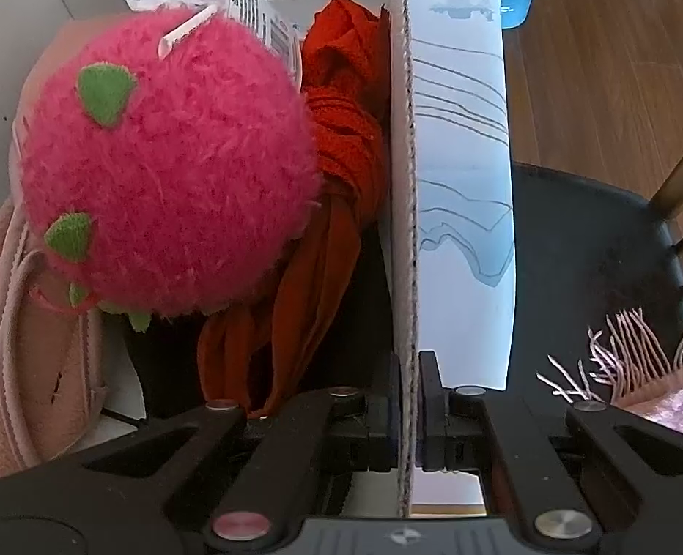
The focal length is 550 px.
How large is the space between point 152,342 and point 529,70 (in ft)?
3.773

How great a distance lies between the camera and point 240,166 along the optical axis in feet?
0.475

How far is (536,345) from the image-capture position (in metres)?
0.475

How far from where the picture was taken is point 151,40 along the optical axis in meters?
0.136

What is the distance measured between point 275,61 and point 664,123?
3.874ft

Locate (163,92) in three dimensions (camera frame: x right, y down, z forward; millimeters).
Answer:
(-48, -48, 134)

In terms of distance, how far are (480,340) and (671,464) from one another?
0.450 feet

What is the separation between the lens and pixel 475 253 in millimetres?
216

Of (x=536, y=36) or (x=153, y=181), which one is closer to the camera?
(x=153, y=181)

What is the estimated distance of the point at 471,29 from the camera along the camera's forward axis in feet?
0.850

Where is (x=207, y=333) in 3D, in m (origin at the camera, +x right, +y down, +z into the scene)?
(-0.044, 0.019, 0.177)

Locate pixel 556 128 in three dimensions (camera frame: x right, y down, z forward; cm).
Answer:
(44.9, -31.1, 105.6)

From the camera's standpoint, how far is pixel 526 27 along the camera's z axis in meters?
1.161

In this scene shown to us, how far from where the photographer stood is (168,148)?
0.136m

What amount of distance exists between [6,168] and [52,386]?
14.2 cm

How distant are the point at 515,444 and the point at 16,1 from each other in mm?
318

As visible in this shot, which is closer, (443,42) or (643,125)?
(443,42)

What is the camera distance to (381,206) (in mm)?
198

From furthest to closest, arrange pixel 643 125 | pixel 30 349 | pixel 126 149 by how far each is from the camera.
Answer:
pixel 643 125, pixel 30 349, pixel 126 149

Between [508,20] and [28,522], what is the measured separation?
1.289 meters

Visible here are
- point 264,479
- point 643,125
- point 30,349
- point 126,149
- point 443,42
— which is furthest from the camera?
point 643,125

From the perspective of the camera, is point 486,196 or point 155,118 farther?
point 486,196

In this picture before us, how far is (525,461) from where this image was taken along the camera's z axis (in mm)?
70
